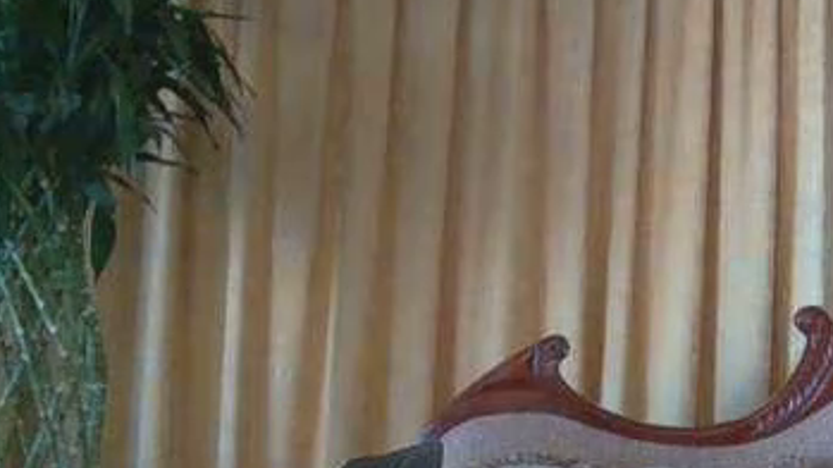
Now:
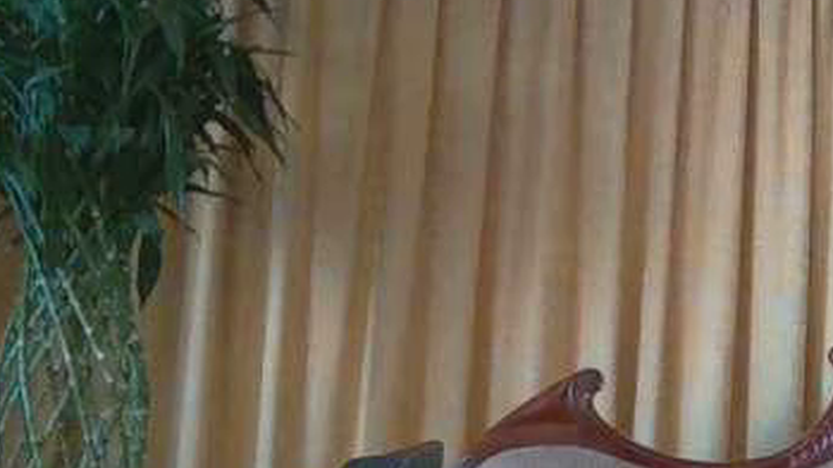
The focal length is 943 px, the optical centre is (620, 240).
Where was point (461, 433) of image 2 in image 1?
[427, 402]
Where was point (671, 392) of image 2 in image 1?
[639, 359]
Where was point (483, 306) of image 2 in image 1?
[448, 275]
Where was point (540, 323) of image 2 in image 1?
[506, 291]
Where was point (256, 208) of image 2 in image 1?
[214, 178]
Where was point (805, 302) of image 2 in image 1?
[771, 265]
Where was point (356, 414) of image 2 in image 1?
[321, 386]
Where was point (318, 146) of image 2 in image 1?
[277, 114]
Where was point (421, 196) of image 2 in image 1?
[383, 165]
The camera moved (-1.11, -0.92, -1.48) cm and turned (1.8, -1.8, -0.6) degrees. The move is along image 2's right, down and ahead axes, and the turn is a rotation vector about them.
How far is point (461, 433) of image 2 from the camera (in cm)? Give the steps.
Same point in image 1: (427, 402)
Lens distortion: small
Without the rotation = (427, 402) rotated by (-1.8, 1.8, 0.6) degrees = (455, 430)
Disparity in x = 455 - 461 = -6 px, too small to triangulate
Estimated depth ~ 245.7 cm
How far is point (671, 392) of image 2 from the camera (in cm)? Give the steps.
Same point in image 1: (639, 359)
Lens distortion: small
Without the rotation = (639, 359) rotated by (-1.8, 1.8, 0.6) degrees = (667, 390)
Disparity in x = 667 - 671 = -4 px, too small to triangulate
Estimated depth ~ 254.3 cm
